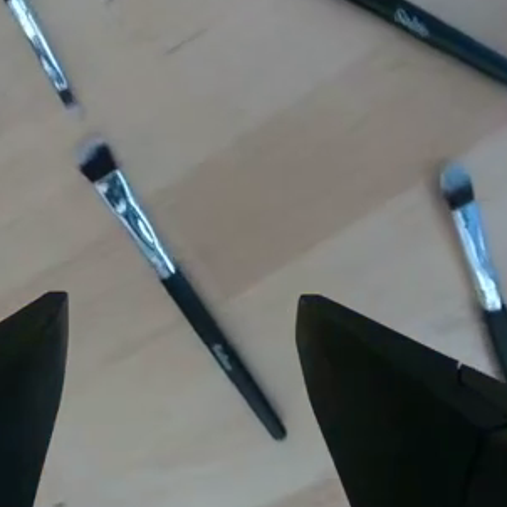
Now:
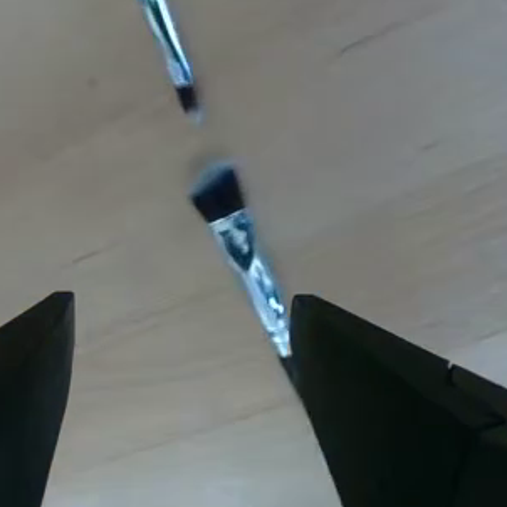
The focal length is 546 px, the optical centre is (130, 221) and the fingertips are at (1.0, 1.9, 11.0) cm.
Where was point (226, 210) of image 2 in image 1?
[105, 172]
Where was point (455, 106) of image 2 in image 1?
[244, 83]
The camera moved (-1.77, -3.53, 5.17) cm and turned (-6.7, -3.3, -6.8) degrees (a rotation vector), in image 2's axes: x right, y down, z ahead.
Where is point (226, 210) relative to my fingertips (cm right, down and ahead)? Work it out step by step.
Same point in image 1: (105, 172)
Lens distortion: small
Corrected for the turn = (105, 172) rotated by (6.7, 3.3, 6.8) degrees = (146, 106)
Parallax in y = 106 - 210 = -104 px
Pixels from centre = 106 - 221 = -115 px
Depth = (focal length * move down - pixels from centre * move ahead) / parallax = (546 * (-3.53) - (-115) * 5.17) / (-104) = (-1927.38 - (-594.55)) / (-104) = -1332.83 / (-104) = 12.8 cm
Right of the camera = (x - centre x) * depth / focal length = (226 - 130) * 12.8 / 546 = 2.3 cm
Down from the camera = (y - centre y) * depth / focal length = (210 - 221) * 12.8 / 546 = -0.3 cm
Offset = (right, down, depth) - fingertips = (2.3, -0.3, 12.8) - (1.0, 1.9, 11.0) = (1.3, -2.2, 1.8) cm
Between the fingers? no
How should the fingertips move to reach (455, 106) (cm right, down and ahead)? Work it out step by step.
Same point in image 1: (244, 83)
Lens distortion: small
Corrected for the turn = (244, 83) rotated by (6.7, 3.3, 6.8) degrees = (302, 28)
Parallax in x = 302 - 455 = -153 px
Pixels from centre = 302 - 130 = 172 px
Depth = (focal length * move right - pixels from centre * move ahead) / parallax = (546 * (-1.77) - 172 * 5.17) / (-153) = (-966.42 - 889.24) / (-153) = -1855.66 / (-153) = 12.1 cm
Right of the camera = (x - centre x) * depth / focal length = (455 - 130) * 12.1 / 546 = 7.2 cm
Down from the camera = (y - centre y) * depth / focal length = (106 - 221) * 12.1 / 546 = -2.5 cm
Offset = (right, down, depth) - fingertips = (7.2, -2.5, 12.1) - (1.0, 1.9, 11.0) = (6.2, -4.4, 1.1) cm
Between the fingers? no
